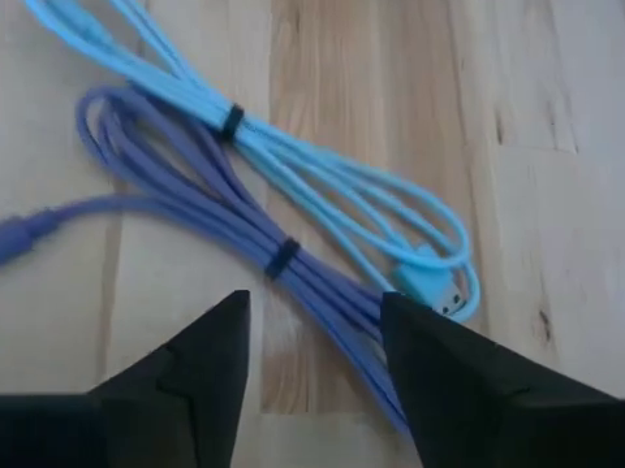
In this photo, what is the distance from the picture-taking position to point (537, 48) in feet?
0.633

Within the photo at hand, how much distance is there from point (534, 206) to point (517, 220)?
11 millimetres

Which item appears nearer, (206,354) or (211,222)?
(206,354)

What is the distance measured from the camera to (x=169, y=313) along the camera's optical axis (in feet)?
0.394

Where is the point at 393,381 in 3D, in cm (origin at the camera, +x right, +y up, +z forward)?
(1.8, -3.4, 9.8)

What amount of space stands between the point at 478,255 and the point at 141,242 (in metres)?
0.115

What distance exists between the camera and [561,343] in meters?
0.156

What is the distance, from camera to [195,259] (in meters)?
0.126

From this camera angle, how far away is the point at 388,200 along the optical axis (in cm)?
14.6

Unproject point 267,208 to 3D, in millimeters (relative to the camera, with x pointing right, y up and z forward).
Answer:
(-15, 8, 137)

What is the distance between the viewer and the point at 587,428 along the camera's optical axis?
47 millimetres

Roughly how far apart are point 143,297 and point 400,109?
11.4 cm

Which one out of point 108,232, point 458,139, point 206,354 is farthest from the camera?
point 458,139

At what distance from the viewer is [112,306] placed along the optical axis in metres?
0.116

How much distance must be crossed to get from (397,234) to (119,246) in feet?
0.287

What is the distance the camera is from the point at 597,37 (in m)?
0.206

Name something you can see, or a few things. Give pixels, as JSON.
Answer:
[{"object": "lavender cable", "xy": [249, 234]}, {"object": "light blue cable", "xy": [314, 169]}]

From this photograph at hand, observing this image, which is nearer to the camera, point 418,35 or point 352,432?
point 352,432
